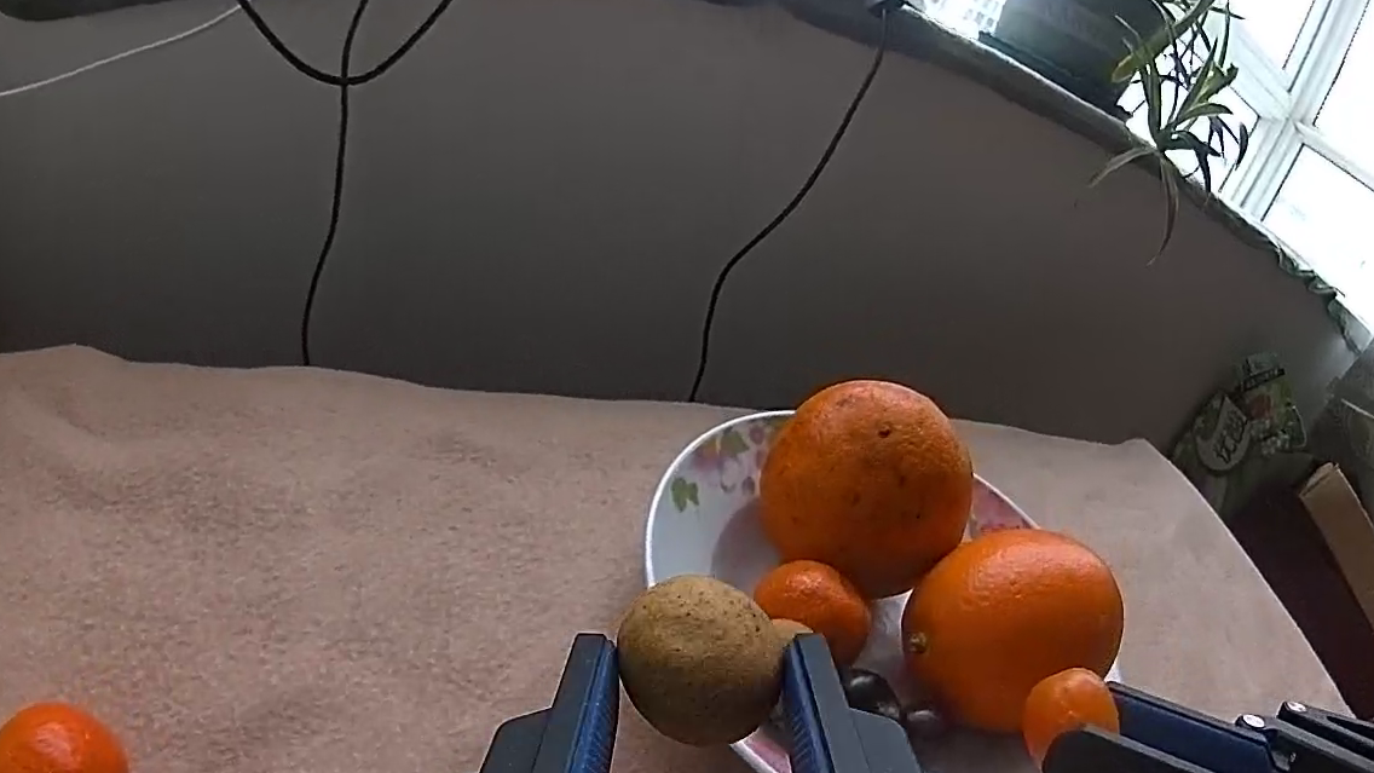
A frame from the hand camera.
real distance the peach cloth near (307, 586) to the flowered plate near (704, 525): 4.8 inches
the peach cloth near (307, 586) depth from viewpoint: 7.4 inches
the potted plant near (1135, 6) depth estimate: 14.9 inches
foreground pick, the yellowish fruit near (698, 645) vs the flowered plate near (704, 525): the yellowish fruit
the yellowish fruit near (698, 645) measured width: 1.1 inches
